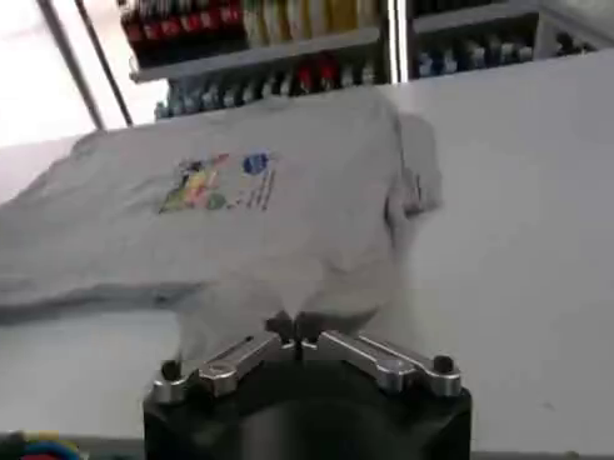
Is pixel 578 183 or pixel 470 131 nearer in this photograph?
pixel 578 183

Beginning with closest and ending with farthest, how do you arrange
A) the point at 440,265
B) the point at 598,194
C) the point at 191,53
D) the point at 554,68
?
the point at 440,265 → the point at 598,194 → the point at 554,68 → the point at 191,53

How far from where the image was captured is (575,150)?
49.0cm

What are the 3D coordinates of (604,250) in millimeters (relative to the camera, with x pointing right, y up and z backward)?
(242, -17, -348)

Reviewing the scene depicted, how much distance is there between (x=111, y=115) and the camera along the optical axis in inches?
88.10

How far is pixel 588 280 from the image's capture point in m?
0.32

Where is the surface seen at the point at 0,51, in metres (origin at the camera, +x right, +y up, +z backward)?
(-1.625, 0.943, -2.097)

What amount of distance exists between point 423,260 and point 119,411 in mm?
276

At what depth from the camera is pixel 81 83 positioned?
2.09 m

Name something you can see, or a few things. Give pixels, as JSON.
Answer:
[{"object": "shirt", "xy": [228, 213]}]

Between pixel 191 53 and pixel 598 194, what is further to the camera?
pixel 191 53

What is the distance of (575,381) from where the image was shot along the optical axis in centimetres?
25.8

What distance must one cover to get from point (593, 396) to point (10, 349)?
1.515ft

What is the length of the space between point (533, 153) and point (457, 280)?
0.25 meters

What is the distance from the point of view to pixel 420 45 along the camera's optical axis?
1.32 meters

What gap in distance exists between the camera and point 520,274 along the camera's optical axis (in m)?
0.34

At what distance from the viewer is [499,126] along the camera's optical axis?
578 mm

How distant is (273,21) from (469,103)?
0.86 meters
